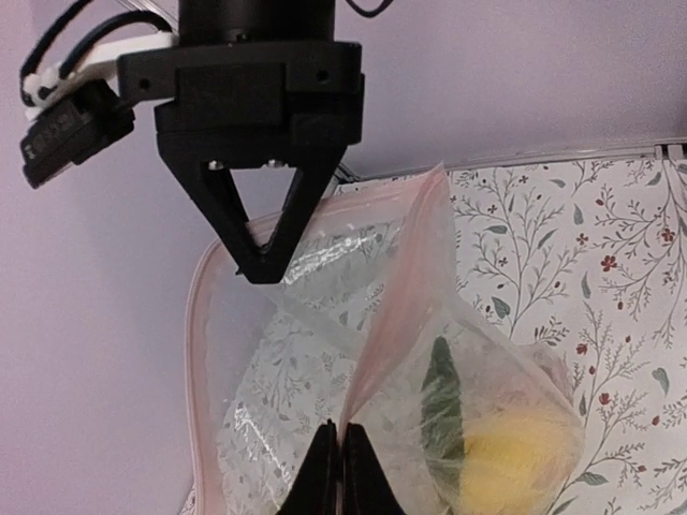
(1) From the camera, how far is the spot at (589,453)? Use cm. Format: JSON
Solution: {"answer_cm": 24.3}
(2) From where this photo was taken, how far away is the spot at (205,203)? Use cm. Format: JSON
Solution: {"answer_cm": 13.3}
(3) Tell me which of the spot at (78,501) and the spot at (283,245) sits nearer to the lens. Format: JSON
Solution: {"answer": "spot at (283,245)"}
